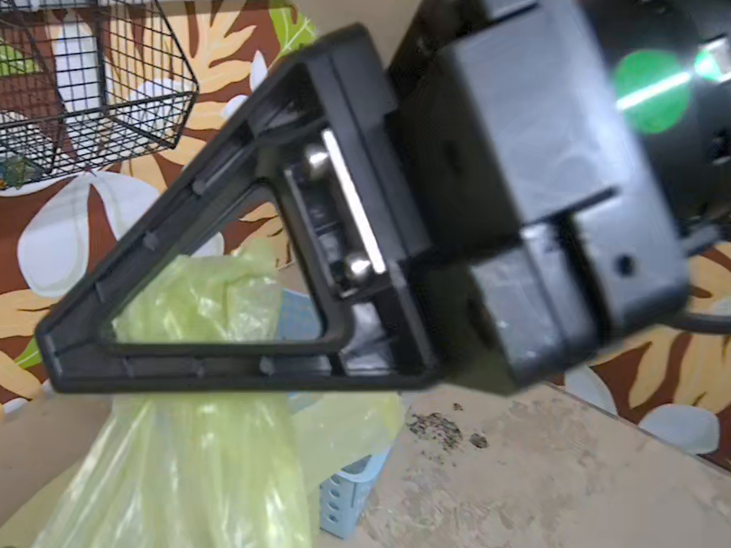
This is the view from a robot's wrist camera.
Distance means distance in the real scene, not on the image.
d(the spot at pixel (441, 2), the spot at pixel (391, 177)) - 2.8 centimetres.
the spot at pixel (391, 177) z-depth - 10.3 centimetres.
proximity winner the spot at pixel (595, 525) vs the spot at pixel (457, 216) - The spot at pixel (457, 216).
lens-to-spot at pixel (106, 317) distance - 10.4 centimetres.
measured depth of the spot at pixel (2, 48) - 43.9 centimetres.
